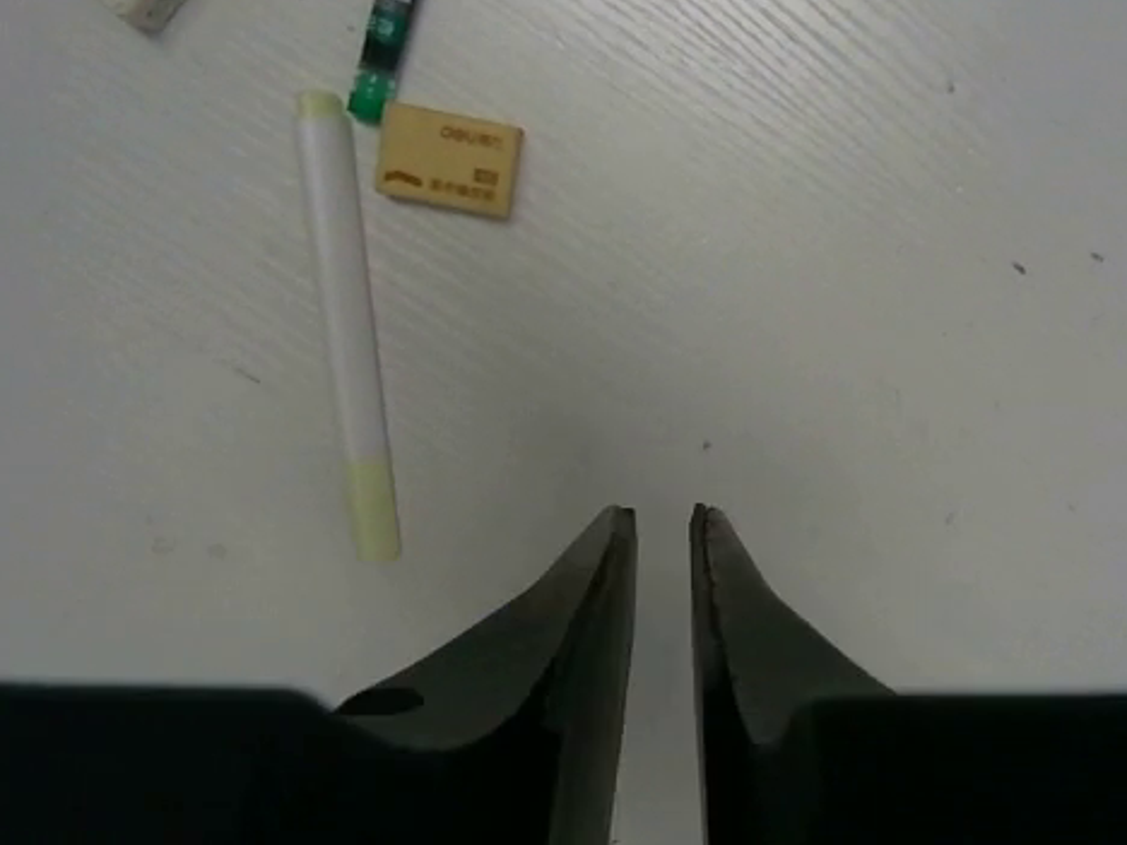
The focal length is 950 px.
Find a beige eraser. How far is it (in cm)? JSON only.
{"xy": [444, 160], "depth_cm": 22.8}
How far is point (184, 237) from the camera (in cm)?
23.8
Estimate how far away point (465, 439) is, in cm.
25.9
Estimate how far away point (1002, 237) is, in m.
0.255
